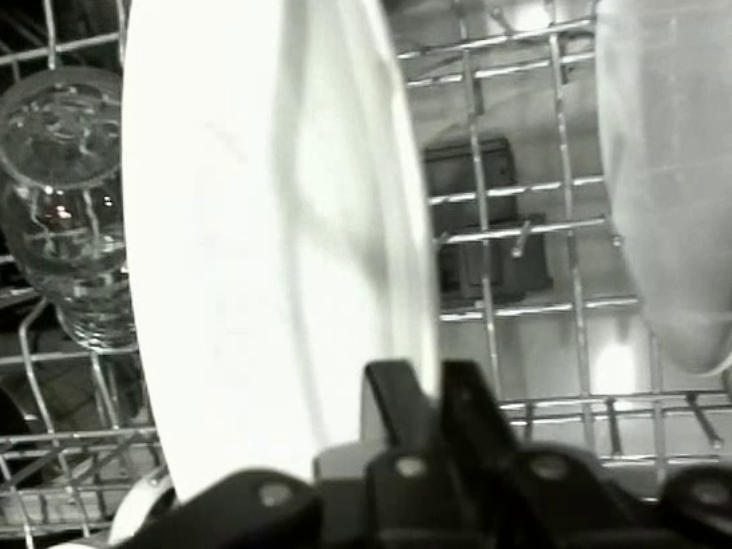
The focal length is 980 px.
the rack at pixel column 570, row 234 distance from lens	0.501 m
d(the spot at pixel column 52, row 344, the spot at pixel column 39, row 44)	0.166 m
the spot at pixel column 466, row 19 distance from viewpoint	0.507 m
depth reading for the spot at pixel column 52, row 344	0.533 m
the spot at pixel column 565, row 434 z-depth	0.523 m
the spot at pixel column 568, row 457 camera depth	0.133 m
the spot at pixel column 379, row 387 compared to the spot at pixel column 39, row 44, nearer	the spot at pixel column 379, row 387
